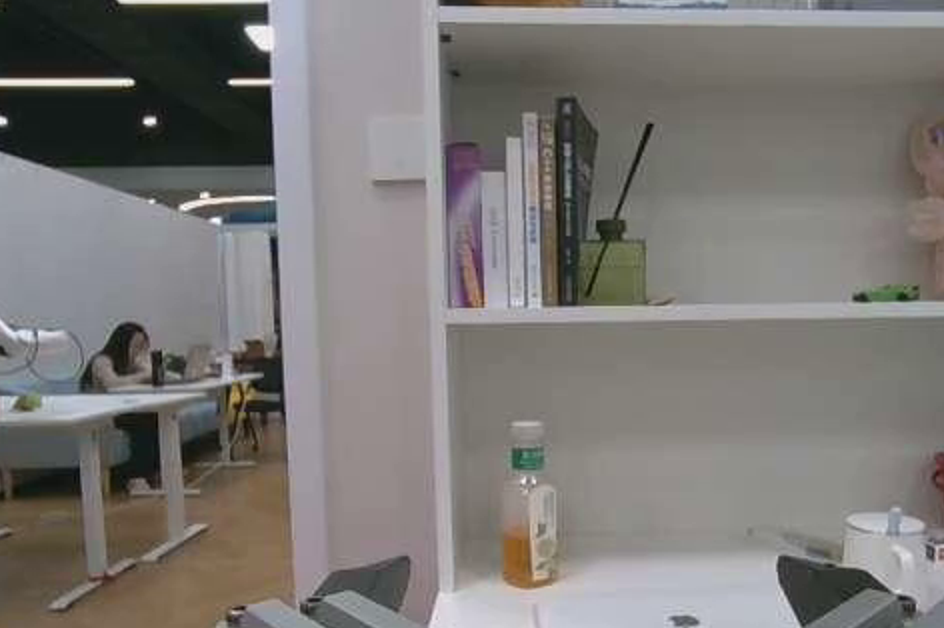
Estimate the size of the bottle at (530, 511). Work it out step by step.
Physical span ≈ 20.3 cm
Edges: (530, 421), (530, 587)
Apparent span = 587 − 421 = 166 px
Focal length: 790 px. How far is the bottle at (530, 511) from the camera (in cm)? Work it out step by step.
Distance = focal length × physical span ÷ apparent span = 790 × 20.3 ÷ 166 = 96.6 cm
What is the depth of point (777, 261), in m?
1.177
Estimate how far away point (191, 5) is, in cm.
591.6
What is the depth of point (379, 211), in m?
1.151
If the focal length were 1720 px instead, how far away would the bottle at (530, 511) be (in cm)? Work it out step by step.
Distance = focal length × physical span ÷ apparent span = 1720 × 20.3 ÷ 166 = 210.3 cm
